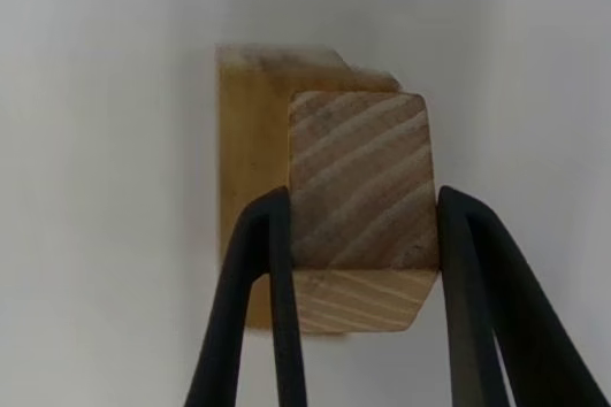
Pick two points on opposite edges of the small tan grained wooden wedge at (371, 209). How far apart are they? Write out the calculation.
Real size ≈ 2.4 cm
Edges: (291, 215), (437, 205)
Size in pixels = √((437 − 291)² + (215 − 205)²) = 146 px
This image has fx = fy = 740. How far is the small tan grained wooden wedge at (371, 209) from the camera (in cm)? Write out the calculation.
Depth = focal length × real size ÷ size in pixels = 740 × 2.4 ÷ 146 = 12.2 cm
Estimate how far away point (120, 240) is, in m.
0.20
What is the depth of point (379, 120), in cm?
12.2
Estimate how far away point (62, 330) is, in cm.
20.9
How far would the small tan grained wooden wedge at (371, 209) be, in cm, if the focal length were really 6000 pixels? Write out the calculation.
Depth = focal length × real size ÷ size in pixels = 6000 × 2.4 ÷ 146 = 98.6 cm
